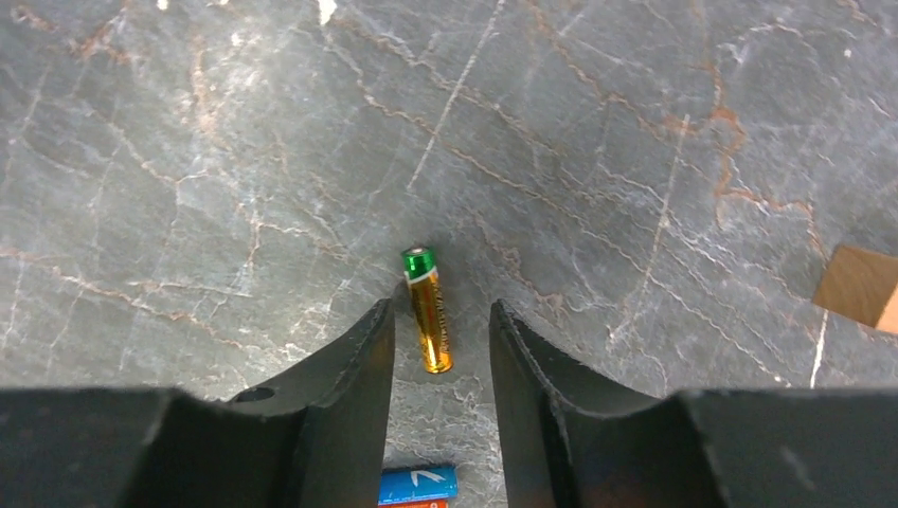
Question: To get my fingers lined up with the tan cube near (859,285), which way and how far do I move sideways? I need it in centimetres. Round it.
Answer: 15 centimetres right

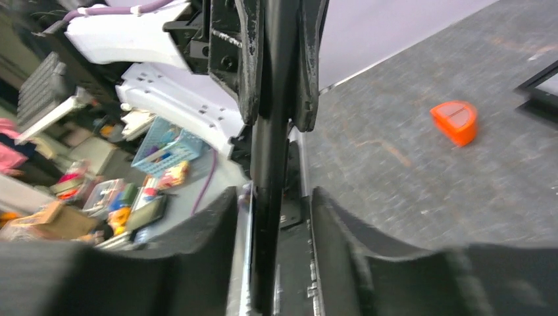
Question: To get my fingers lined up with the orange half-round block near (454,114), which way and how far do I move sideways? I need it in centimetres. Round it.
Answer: 25 centimetres right

